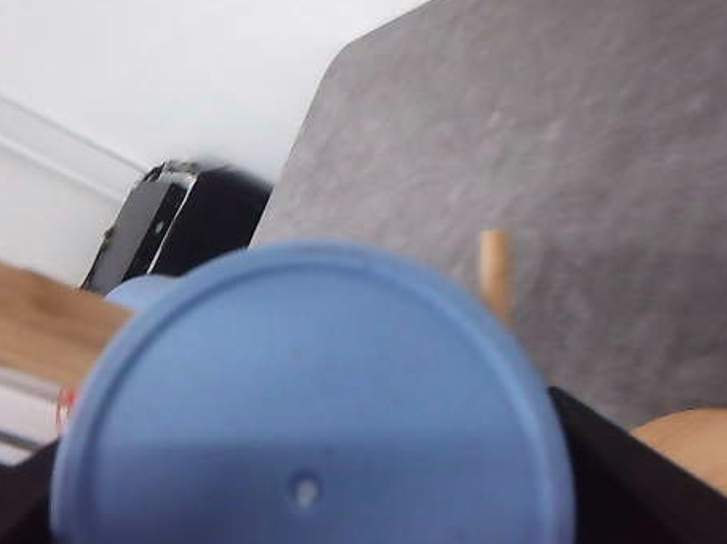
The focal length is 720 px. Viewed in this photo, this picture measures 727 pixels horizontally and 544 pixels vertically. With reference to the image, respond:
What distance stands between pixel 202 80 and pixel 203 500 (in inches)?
50.84

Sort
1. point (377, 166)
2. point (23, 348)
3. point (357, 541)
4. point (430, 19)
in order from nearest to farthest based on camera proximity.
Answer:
point (357, 541)
point (23, 348)
point (377, 166)
point (430, 19)

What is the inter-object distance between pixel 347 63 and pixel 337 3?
80 mm

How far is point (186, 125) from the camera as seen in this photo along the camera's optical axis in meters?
1.535

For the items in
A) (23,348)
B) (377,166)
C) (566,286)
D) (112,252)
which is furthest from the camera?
(112,252)

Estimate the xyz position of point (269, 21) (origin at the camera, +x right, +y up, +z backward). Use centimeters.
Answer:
(-13.3, 35.6, -100.9)

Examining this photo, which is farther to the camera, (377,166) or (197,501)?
(377,166)

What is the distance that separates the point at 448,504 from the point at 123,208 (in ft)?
6.581

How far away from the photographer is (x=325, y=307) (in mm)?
81

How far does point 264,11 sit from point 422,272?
99.0 cm

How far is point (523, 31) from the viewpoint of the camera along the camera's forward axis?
0.635 metres

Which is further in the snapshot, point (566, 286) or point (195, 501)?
point (566, 286)

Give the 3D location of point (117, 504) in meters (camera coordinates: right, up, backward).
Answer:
(-0.027, -0.026, -0.081)

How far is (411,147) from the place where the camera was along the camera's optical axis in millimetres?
710

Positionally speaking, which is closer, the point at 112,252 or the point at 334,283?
the point at 334,283

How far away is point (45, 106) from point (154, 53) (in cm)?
68.6

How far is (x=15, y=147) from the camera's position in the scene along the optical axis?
188.2 cm

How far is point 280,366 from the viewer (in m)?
0.081

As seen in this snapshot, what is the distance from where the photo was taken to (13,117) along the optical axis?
1.863m

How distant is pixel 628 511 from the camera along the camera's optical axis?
0.092m

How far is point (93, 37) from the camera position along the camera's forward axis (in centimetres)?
129.0

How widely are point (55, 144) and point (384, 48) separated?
1.339 m

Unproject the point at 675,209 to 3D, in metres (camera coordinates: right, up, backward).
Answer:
(0.178, 0.036, -0.420)
